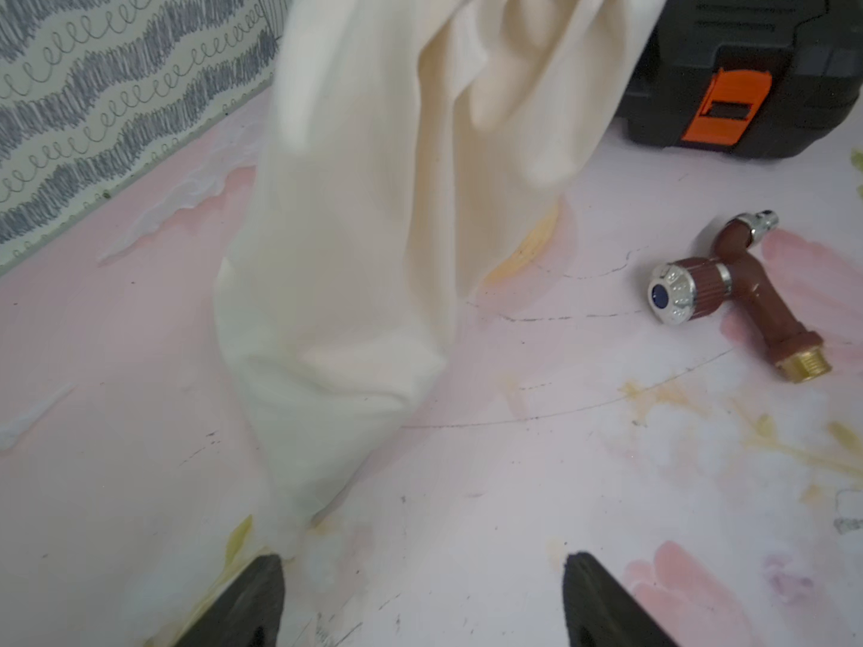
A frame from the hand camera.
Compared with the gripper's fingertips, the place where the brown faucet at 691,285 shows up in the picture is higher.
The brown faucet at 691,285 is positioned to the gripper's right.
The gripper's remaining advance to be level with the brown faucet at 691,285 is 17.3 cm.
